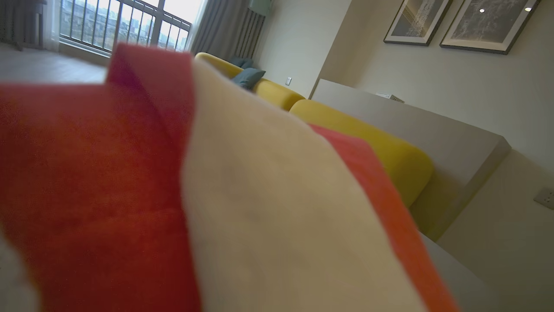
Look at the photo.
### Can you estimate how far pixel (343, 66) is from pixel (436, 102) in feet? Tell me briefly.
About 3.2 ft apart.

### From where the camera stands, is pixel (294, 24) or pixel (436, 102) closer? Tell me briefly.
Pixel (436, 102), by the look of it.

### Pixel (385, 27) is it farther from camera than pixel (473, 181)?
Yes.

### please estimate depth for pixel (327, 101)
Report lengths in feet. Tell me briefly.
Estimated at 6.3 ft.

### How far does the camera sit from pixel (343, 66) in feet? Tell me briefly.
7.2 ft.

